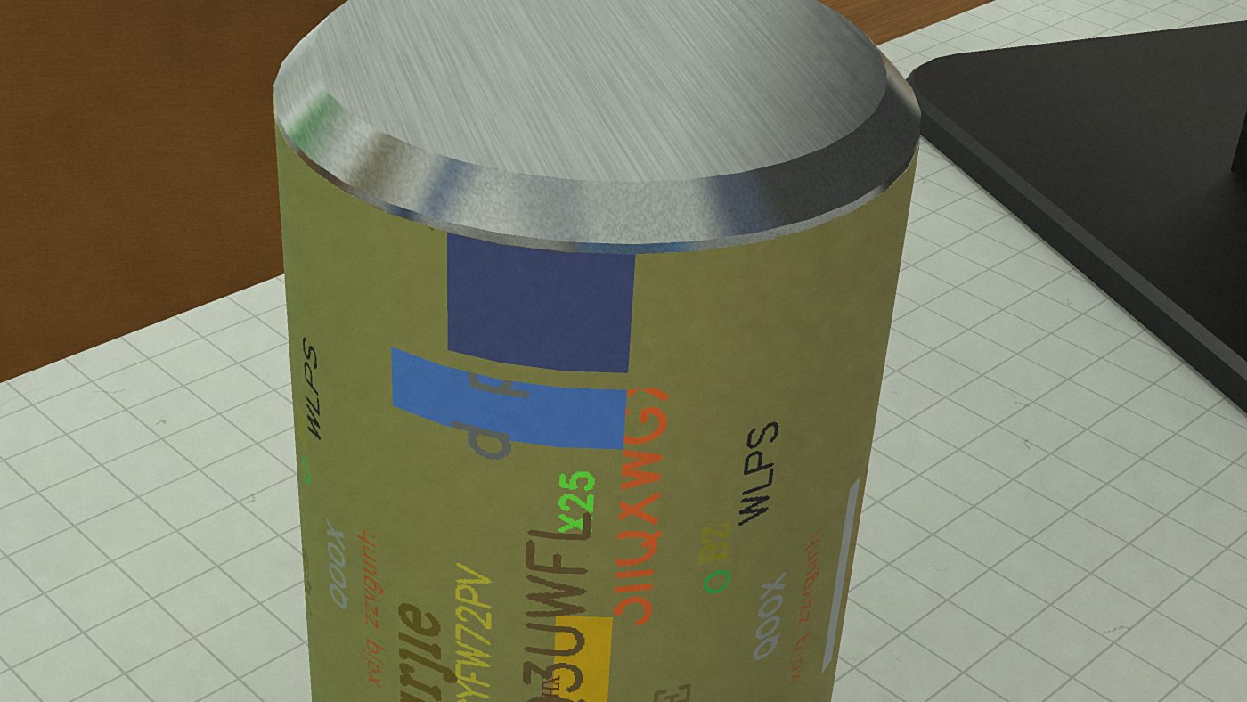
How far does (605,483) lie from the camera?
0.163m

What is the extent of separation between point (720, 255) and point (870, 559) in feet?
0.522

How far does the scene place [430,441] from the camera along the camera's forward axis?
0.165m

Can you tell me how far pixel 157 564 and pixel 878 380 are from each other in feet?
0.504

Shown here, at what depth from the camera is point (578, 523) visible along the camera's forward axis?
0.545 ft

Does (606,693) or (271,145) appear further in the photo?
(271,145)

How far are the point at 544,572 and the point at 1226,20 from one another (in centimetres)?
42.5

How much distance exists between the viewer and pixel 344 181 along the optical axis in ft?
0.513

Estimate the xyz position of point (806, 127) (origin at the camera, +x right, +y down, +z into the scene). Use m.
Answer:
(0.017, -0.021, 0.162)

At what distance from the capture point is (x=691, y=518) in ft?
0.551

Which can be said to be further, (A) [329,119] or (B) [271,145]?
(B) [271,145]

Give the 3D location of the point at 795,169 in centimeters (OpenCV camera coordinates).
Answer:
(1.6, -1.6, 15.6)

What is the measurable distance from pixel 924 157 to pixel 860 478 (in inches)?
10.29

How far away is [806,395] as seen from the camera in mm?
167

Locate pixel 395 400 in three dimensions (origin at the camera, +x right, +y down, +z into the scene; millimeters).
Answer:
(-22, 5, 165)

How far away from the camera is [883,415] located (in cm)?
33.8

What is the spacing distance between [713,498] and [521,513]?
0.019 metres

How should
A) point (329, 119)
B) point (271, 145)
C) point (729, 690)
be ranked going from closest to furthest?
point (329, 119)
point (729, 690)
point (271, 145)

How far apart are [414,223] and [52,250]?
1.155 metres

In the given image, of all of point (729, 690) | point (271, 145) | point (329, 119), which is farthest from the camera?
point (271, 145)

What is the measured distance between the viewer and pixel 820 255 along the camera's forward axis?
158 mm

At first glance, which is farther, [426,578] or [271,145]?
[271,145]

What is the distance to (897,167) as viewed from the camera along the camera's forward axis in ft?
0.539
